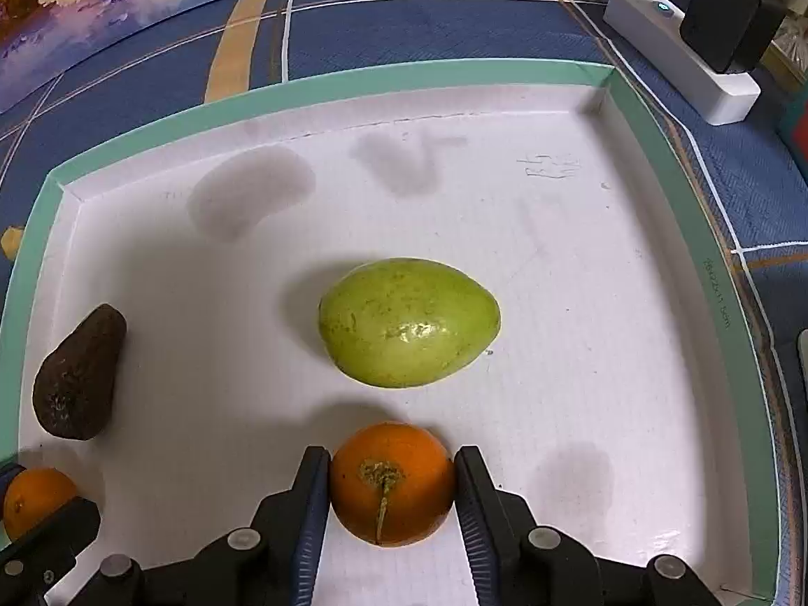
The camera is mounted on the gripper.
Would a person facing the camera see the dark avocado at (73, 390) to the left of the green mango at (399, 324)? Answer in JSON. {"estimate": "no"}
Is the list [the green mango, the dark avocado] already sorted by image x from largest to smallest, with x growing rightward? Answer in JSON. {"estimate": "yes"}
